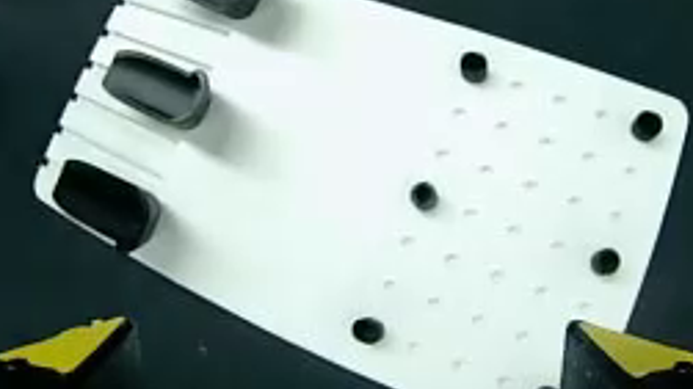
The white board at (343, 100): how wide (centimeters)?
15.9cm
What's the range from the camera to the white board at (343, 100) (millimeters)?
264mm
